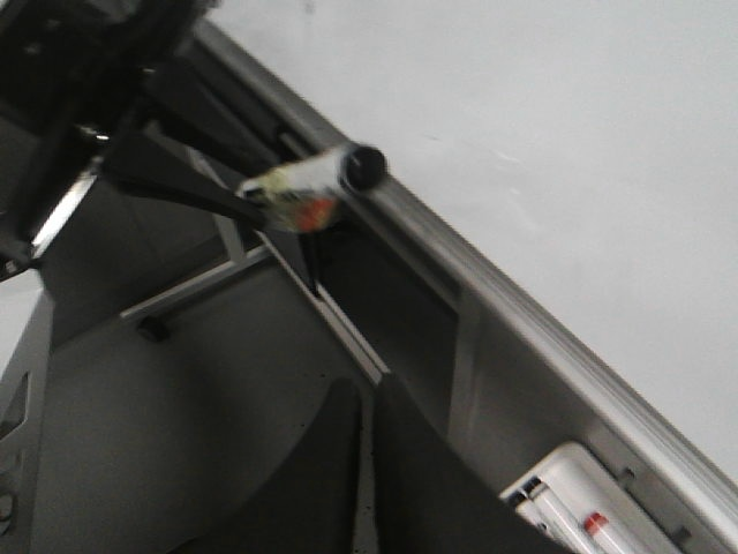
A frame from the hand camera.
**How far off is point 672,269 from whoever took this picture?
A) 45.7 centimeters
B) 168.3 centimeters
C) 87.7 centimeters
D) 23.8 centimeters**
D

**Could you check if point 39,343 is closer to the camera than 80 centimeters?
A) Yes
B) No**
A

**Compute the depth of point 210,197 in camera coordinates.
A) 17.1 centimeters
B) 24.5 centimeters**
B

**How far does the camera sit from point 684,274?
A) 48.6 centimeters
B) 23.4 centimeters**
B

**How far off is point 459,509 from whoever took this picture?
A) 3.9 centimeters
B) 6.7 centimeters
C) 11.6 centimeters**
B

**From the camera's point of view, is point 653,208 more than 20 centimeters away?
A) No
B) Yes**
B

